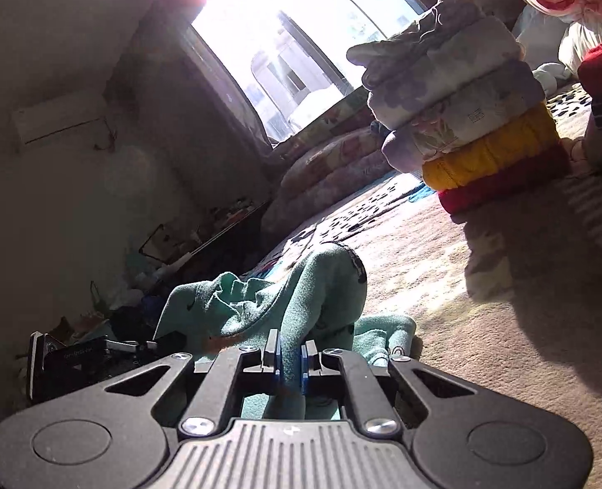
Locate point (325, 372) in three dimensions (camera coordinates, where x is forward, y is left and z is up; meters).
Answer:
(0.093, -0.008, -0.040)

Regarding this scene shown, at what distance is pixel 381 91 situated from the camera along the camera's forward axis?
346mm

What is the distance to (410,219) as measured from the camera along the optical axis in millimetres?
481

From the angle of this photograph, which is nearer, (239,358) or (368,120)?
(239,358)

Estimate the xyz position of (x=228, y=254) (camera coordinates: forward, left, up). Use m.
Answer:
(1.734, 0.412, -0.056)

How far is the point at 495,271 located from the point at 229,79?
1980mm

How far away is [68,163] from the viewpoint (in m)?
1.733

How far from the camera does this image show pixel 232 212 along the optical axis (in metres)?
2.049

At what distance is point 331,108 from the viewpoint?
1.604 meters

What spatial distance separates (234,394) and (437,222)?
391 millimetres

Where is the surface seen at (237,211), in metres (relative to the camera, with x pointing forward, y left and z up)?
(2.018, 0.417, 0.221)

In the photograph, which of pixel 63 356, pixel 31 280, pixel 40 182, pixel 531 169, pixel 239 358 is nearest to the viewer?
pixel 239 358

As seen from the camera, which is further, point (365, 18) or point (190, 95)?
point (190, 95)

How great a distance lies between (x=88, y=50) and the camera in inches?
60.22

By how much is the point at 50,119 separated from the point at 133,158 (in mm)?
795

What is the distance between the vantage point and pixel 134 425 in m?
0.049

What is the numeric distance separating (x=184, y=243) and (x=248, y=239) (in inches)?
20.16

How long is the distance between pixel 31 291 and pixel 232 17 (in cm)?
214.0

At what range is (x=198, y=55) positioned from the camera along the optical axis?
66.95 inches

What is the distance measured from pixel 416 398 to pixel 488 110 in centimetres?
31.7

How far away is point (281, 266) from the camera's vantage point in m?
0.848

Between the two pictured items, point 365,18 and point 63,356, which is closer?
point 63,356

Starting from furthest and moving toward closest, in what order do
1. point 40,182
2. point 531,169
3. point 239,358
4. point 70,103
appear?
point 70,103, point 40,182, point 531,169, point 239,358
